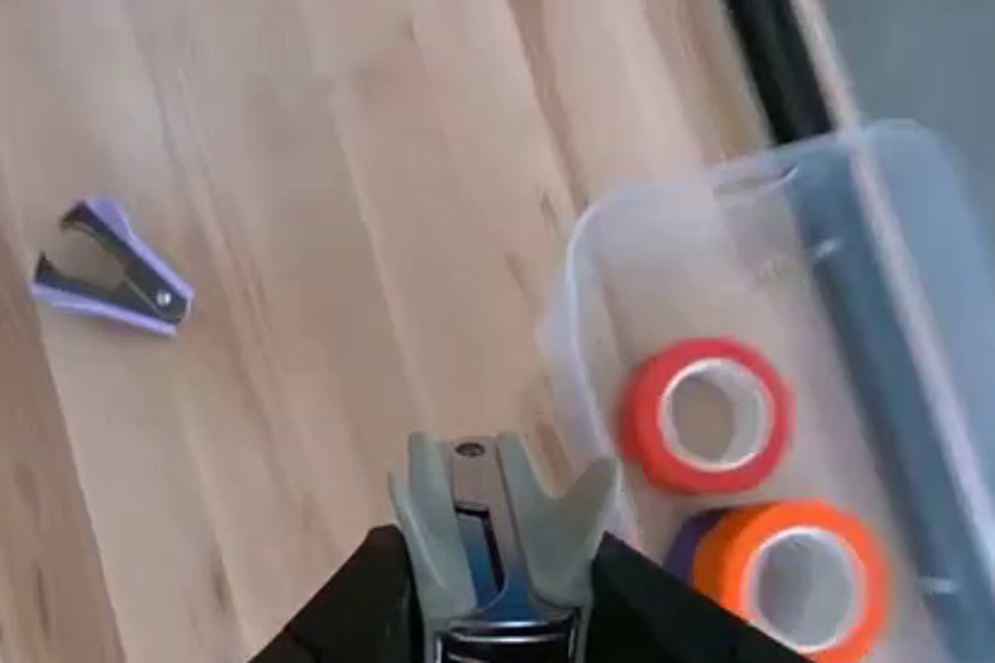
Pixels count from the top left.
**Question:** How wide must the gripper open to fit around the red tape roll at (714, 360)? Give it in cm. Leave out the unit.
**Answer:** 6.4

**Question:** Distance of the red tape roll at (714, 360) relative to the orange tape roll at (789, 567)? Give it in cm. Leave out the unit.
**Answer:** 8.2

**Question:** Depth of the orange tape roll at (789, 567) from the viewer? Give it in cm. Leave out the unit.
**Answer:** 27.7

